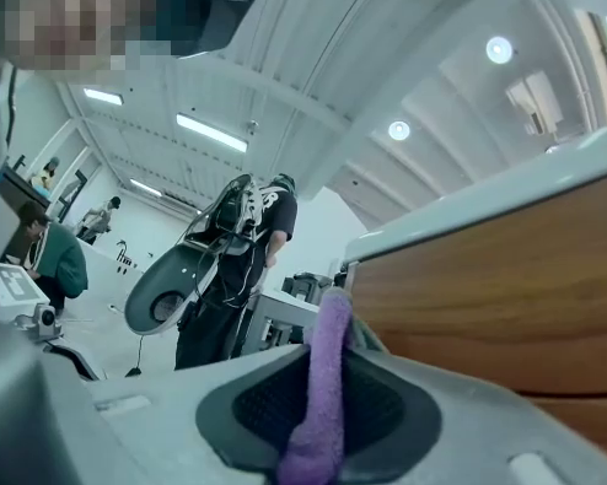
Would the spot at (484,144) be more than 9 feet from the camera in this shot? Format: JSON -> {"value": true}
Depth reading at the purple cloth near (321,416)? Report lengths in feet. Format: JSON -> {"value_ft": 0.2}
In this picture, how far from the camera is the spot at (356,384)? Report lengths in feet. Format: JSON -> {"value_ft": 0.2}
